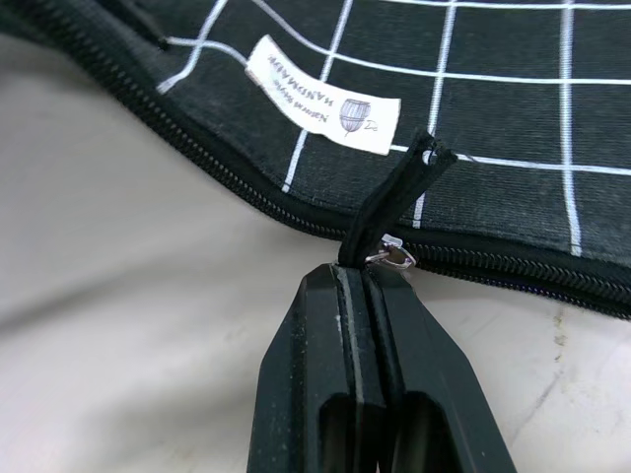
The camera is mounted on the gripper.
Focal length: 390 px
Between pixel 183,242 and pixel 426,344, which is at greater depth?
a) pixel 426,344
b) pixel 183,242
b
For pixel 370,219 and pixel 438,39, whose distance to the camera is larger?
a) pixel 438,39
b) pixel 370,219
a
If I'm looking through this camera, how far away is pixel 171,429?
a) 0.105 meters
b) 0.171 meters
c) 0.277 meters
a
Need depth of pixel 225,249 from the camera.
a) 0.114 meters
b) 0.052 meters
a
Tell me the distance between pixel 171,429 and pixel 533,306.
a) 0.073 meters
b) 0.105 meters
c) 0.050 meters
b
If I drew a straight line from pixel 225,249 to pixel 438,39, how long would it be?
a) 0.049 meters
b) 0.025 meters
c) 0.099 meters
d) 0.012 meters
c
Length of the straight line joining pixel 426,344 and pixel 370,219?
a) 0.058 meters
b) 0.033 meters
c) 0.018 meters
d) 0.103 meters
b
